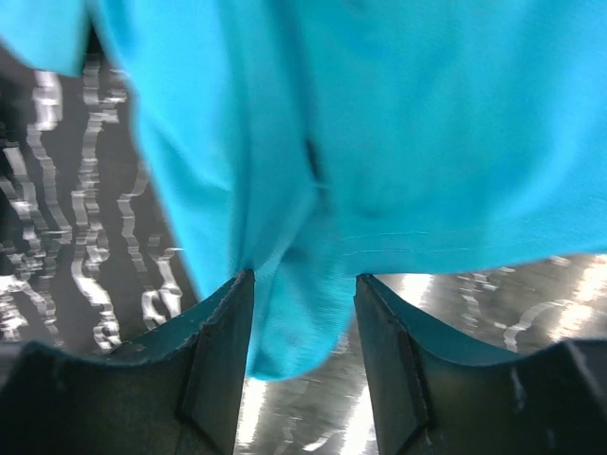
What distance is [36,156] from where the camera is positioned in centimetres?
22.1

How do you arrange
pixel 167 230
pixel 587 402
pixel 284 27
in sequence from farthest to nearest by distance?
1. pixel 167 230
2. pixel 284 27
3. pixel 587 402

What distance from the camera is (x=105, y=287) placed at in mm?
241

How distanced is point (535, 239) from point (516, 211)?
14 mm

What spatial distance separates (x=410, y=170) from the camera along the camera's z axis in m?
0.144

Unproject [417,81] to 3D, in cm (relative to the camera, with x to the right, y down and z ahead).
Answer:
(4.1, -5.5, 13.6)

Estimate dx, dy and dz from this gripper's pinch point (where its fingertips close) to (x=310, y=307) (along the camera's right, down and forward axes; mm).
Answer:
(3, 17, 30)

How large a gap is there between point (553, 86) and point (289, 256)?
0.118 meters

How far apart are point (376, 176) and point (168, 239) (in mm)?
128

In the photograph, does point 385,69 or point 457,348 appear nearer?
point 457,348

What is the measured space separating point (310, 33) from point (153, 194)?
0.124m

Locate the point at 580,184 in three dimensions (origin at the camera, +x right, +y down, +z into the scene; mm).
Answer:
(98, -17, 132)

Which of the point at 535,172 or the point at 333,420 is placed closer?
the point at 535,172

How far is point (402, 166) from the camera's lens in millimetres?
144

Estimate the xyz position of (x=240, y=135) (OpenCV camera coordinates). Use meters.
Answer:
(-0.026, -0.037, 0.142)

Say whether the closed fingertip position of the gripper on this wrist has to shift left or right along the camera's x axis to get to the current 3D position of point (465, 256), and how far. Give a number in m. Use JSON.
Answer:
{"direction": "right", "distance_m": 0.065}

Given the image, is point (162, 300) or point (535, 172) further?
point (162, 300)

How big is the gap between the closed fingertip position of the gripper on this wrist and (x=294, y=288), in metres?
0.026

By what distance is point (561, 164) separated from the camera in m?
0.131

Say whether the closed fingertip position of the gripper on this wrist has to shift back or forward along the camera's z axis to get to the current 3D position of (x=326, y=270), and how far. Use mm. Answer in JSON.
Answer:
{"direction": "forward", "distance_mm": 26}

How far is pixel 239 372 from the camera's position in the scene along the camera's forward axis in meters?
0.117

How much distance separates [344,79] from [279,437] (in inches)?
8.69

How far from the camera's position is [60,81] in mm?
198

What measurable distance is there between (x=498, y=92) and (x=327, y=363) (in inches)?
6.20

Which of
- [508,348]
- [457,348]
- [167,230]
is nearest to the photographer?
[457,348]

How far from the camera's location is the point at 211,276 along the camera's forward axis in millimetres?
175

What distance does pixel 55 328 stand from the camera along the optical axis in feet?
0.891
